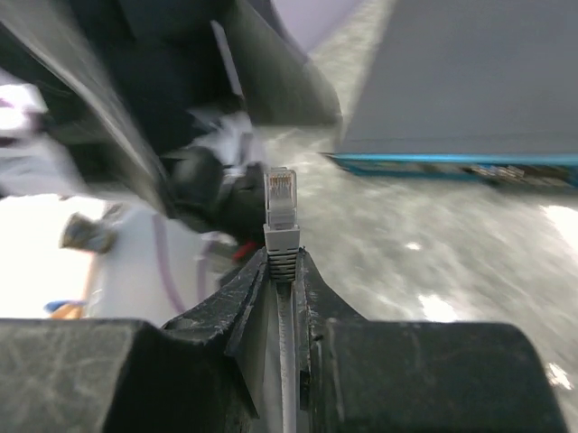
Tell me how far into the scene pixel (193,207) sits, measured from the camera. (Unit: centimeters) 39.2
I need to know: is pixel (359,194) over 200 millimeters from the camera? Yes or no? yes
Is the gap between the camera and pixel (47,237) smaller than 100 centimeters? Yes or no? no
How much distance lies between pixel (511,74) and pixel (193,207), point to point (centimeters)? 32.4
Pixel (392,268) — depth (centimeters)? 33.6
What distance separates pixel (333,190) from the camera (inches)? 16.8
